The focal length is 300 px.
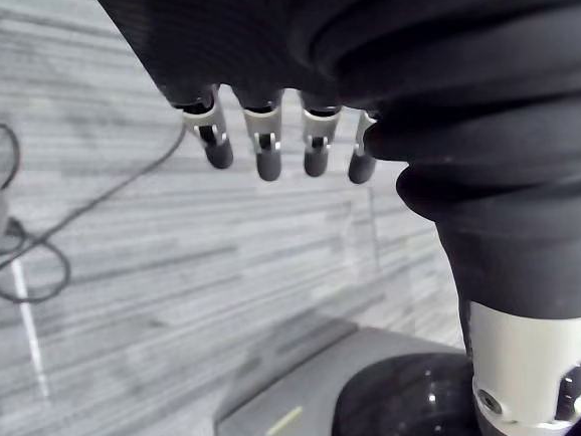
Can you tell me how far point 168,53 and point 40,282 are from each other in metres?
0.585

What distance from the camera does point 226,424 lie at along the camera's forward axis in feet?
2.070

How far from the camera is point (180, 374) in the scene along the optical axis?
64.4 cm

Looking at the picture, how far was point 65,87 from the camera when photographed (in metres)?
0.539

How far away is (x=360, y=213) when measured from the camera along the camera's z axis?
3.581 ft

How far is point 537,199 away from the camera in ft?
0.154

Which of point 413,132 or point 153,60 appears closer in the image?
point 413,132

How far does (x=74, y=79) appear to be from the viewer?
548 millimetres

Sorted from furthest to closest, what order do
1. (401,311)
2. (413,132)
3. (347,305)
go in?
(401,311) > (347,305) > (413,132)

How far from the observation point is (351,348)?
0.799 m

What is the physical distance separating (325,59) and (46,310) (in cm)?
63.8

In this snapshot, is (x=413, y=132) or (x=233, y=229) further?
(x=233, y=229)

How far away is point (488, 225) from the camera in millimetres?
53

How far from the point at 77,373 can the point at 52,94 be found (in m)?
0.483

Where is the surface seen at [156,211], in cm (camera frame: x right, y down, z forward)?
(-27.5, -1.2, 62.9)

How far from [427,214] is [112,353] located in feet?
2.200

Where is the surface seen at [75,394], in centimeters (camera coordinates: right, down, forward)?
(-37.8, 31.1, 52.8)

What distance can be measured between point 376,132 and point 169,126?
0.666m

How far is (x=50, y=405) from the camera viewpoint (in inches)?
19.89

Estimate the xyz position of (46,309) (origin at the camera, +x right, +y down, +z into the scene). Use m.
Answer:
(-0.409, 0.155, 0.511)

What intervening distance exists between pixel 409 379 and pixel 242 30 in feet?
2.350

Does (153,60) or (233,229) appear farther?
(233,229)

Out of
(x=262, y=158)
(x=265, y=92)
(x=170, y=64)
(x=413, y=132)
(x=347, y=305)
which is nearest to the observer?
(x=413, y=132)
